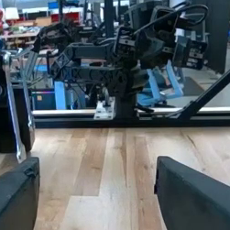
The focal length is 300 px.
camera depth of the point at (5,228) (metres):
0.06
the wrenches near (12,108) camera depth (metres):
0.34
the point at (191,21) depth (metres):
0.62
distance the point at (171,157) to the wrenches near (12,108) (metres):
0.36
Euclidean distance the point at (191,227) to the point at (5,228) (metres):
0.05
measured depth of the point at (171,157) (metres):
0.60
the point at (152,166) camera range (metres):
0.56
